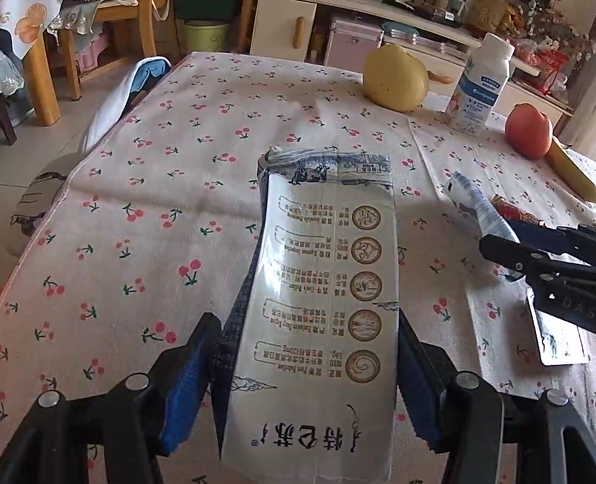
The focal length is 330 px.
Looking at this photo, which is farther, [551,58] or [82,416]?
[551,58]

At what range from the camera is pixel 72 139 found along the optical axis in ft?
3.079

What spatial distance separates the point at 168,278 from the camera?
175mm

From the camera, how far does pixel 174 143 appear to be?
25.6 cm

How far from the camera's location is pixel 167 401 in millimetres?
70

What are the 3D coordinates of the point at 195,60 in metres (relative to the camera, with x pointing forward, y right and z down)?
(0.385, -0.144, -0.252)

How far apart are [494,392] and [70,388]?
0.591 ft

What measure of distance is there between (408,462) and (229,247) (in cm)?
16.0

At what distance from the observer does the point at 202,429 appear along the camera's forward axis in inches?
5.05

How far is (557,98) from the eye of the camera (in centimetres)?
118.7

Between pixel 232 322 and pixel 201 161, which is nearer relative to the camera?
pixel 232 322

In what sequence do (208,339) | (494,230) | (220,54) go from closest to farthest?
(208,339) → (494,230) → (220,54)

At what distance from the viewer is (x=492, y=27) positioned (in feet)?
3.619

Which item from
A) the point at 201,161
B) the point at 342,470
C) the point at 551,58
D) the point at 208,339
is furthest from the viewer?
the point at 551,58

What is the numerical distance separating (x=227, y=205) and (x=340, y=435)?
167 mm

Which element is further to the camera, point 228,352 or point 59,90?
point 59,90

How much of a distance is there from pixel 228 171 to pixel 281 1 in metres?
1.197

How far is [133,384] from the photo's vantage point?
73 millimetres

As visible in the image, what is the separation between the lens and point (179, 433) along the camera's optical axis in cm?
7.0

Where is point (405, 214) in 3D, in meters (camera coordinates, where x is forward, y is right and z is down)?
(0.240, 0.082, -0.021)

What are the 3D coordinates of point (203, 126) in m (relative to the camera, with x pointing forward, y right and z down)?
(0.275, -0.087, -0.105)

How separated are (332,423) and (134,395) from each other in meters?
0.058

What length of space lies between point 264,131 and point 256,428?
0.252 meters
